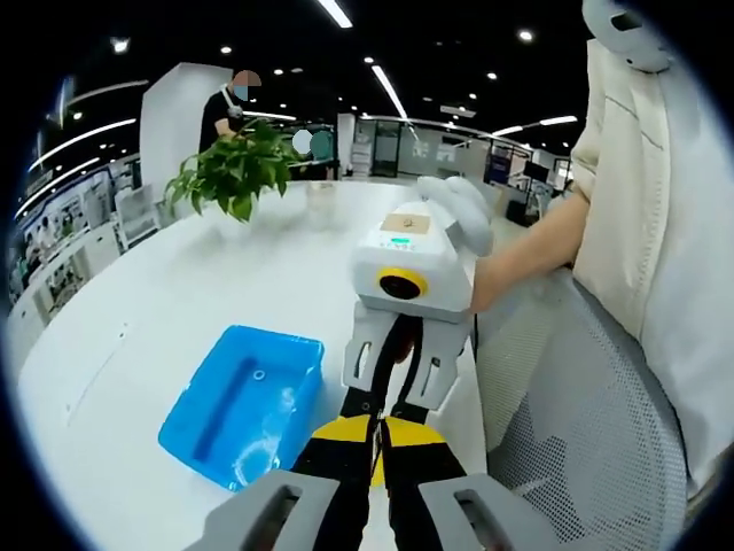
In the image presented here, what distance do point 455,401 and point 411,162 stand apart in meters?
5.421

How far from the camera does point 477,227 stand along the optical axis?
0.116 meters

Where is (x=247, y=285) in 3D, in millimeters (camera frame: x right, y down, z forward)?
(-254, -28, 408)

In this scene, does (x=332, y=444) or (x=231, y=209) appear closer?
(x=332, y=444)

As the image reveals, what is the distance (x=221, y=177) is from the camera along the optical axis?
0.442m

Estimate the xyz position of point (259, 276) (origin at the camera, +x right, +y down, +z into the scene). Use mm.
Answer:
(-241, -48, 436)

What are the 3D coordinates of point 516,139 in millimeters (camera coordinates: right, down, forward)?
(3160, -3743, 4053)

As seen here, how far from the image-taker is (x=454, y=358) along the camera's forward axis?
0.489ft

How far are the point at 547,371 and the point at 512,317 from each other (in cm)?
9.7

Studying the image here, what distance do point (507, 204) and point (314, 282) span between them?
4.857 meters

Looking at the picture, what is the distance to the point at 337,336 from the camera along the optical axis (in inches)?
12.74

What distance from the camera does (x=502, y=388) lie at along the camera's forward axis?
0.263m

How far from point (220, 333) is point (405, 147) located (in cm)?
546.4

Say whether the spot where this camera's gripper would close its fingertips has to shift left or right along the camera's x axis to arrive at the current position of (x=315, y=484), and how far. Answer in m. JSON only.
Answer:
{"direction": "left", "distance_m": 0.022}

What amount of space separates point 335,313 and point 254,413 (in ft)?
0.638

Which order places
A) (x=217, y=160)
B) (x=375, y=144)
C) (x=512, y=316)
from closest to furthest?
(x=512, y=316)
(x=217, y=160)
(x=375, y=144)

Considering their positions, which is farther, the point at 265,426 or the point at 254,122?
the point at 254,122

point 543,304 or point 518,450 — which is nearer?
point 518,450

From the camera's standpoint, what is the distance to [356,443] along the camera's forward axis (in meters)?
0.080

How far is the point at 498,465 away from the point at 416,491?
22.6 cm

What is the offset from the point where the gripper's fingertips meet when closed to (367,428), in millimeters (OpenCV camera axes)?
(-9, -2, -20)

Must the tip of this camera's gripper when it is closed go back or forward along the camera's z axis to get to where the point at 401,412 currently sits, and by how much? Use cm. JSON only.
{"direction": "forward", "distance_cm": 2.5}

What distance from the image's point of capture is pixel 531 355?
0.833 feet

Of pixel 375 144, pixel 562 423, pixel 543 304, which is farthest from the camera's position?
pixel 375 144

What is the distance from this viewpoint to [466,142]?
422.1 centimetres

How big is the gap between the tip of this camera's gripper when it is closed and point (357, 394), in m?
0.043

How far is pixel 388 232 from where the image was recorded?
0.120 metres
